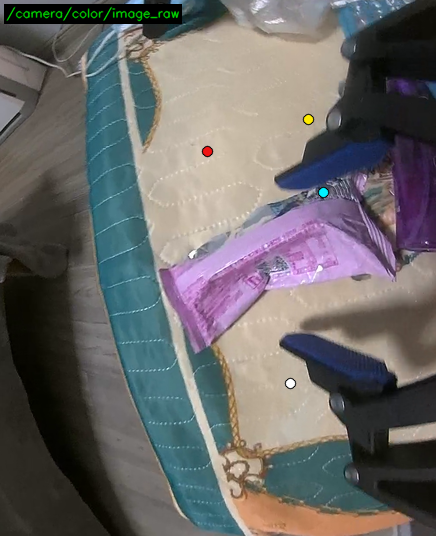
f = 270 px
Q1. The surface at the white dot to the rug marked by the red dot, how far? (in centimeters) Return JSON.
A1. {"value_cm": 13.8}

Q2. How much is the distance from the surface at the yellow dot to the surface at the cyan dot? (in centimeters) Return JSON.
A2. {"value_cm": 5.0}

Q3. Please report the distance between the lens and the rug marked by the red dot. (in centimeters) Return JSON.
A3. {"value_cm": 14.5}

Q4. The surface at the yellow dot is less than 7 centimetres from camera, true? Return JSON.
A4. {"value": false}

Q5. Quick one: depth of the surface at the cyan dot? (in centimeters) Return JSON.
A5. {"value_cm": 11.1}

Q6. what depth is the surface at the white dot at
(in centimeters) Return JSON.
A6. {"value_cm": 13.0}

